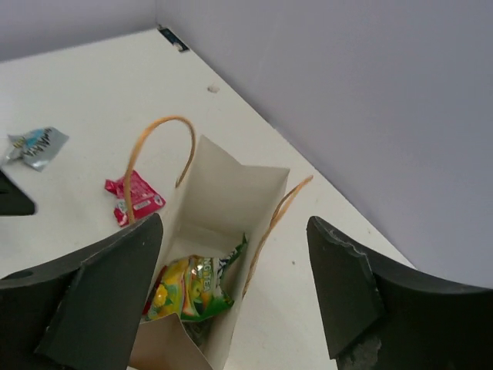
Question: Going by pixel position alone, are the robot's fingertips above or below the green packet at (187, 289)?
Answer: above

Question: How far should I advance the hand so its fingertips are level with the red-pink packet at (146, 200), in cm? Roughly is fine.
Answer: roughly 25 centimeters

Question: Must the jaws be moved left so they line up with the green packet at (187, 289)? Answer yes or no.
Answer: yes

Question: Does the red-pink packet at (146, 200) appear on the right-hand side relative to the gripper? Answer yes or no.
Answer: no

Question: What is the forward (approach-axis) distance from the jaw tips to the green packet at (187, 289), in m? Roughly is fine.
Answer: roughly 0.07 meters

